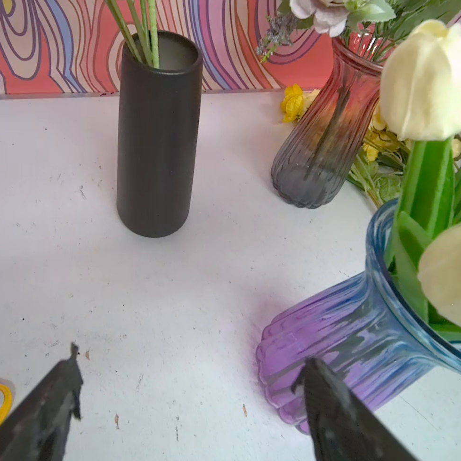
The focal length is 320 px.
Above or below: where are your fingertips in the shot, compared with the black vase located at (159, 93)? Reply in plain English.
The fingertips appear below the black vase located at (159, 93) in the shot.

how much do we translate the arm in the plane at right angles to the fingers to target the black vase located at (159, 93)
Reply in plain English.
Translate 0.024 metres to the left and 0.043 metres up.

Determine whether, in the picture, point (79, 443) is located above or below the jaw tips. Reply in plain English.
Point (79, 443) appears below the jaw tips in the picture.

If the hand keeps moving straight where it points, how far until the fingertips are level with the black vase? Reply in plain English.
About 0.211 metres, forward only.

